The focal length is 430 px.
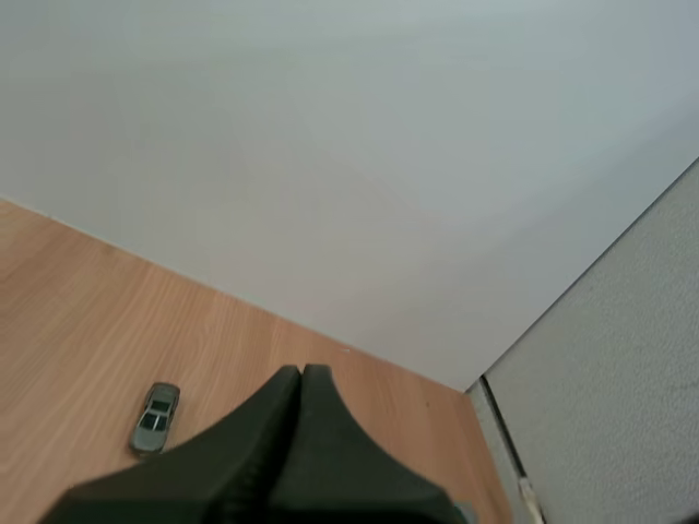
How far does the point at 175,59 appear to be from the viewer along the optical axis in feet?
1.298

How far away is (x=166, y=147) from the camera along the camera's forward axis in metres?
0.439

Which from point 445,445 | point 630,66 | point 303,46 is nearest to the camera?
point 303,46

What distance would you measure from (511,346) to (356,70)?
441mm

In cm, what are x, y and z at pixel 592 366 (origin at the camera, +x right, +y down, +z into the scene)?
(28.9, 12.0, 50.5)

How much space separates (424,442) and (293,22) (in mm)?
489

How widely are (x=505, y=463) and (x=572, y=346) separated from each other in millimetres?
178

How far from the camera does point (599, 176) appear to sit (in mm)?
487

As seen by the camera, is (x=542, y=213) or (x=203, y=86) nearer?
(x=203, y=86)

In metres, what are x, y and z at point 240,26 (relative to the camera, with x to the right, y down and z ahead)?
(-0.102, -0.220, 0.384)

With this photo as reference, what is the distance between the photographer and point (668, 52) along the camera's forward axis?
42.1 centimetres

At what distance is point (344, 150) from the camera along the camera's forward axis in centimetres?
45.0

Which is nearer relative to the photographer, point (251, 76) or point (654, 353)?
point (251, 76)

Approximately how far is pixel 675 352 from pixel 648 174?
0.672ft

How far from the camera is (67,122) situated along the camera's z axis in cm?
42.2

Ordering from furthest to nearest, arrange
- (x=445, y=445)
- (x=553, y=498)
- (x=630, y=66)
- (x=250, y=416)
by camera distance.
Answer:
(x=445, y=445) > (x=553, y=498) > (x=630, y=66) > (x=250, y=416)

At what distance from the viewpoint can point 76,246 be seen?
0.466 meters

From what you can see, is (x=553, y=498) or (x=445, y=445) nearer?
(x=553, y=498)

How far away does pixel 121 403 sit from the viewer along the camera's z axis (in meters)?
0.358

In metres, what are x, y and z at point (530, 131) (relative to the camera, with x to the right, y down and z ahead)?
(0.191, -0.145, 0.452)

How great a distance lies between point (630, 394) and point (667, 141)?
11.22 inches

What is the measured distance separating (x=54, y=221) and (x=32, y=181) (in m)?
0.047

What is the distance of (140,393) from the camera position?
14.70 inches
